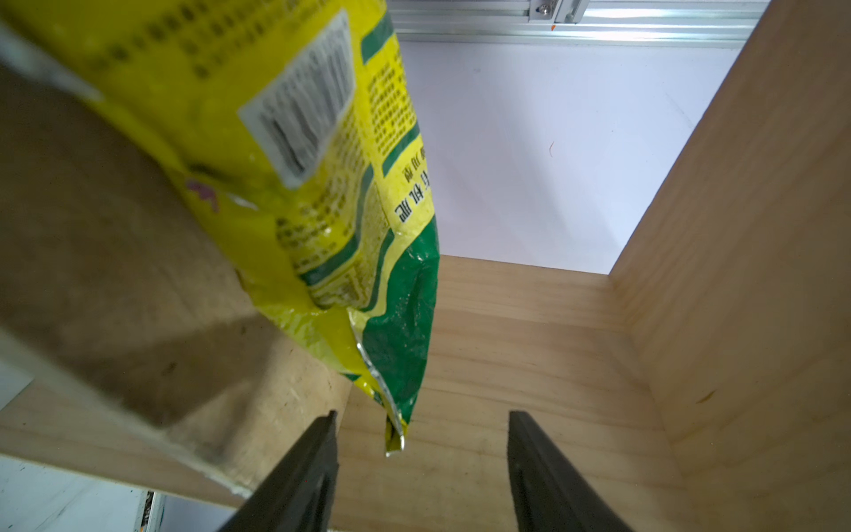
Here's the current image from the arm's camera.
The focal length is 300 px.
lateral correction for the green-and-yellow fertilizer bag at column 258, row 93 - Left.
